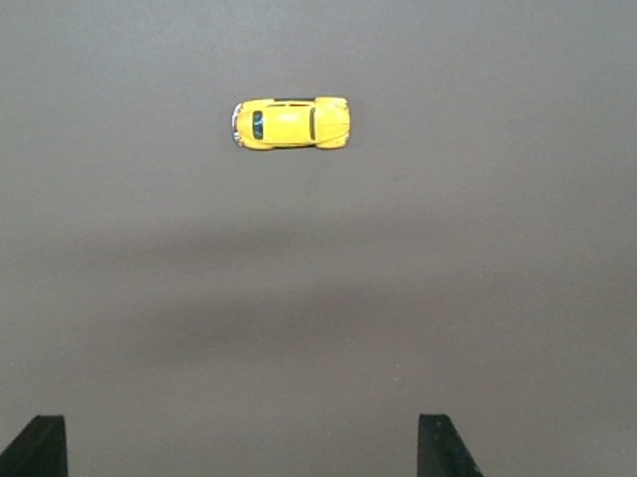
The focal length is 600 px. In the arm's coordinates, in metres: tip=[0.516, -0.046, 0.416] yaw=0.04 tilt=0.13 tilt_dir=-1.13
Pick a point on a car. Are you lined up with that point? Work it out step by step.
Car: pixel (290, 122)
Going straight down, the gripper lands at: (248, 172)
Error right in the image: about 0.039 m
Error up in the image: about 0.050 m
Image right, in the arm's axes = (cos(yaw), sin(yaw)) = (cos(0.04), sin(0.04)) = (0.999, 0.040)
Image up, in the arm's axes = (-sin(yaw), cos(yaw)) = (-0.040, 0.999)
Move = error right * image right + error up * image up = 0.039 * (0.999, 0.040) + 0.050 * (-0.040, 0.999) = (0.037, 0.052) m
New position = tip + move = (0.516, -0.046) + (0.037, 0.052) = (0.553, 0.006) m
Distance to move = sqrt(0.037^2 + 0.052^2) = 0.064 m
Lined up (within 0.02 m)? 0.064 >= 0.02, so no
